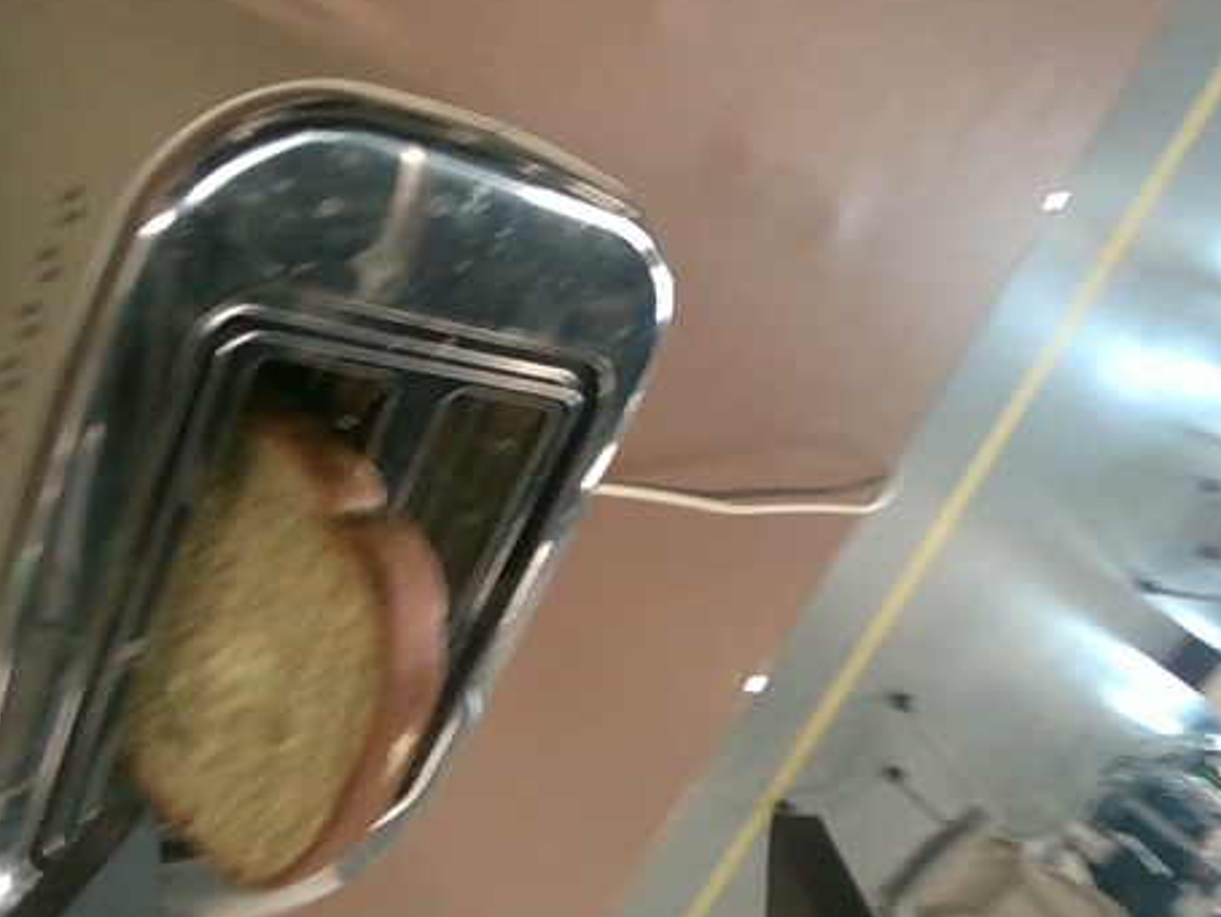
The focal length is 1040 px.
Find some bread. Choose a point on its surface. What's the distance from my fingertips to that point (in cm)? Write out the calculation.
Where the fingertips would meet: pixel (476, 837), depth ~ 16.4 cm
Bread: pixel (289, 676), depth ~ 23.1 cm
Forward = object depth - fingertip depth = 23.1 - 16.4 = 6.7 cm
Right of the fingertips ~ -4.6 cm
Down from the fingertips ~ -1.1 cm
Distance = sqrt(forward**2 + right**2 + down**2) = sqrt(6.7**2 + (-4.6)**2 + (-1.1)**2) = 8.2 cm
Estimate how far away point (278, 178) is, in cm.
20.0
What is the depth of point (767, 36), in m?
0.50
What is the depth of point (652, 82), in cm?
47.4
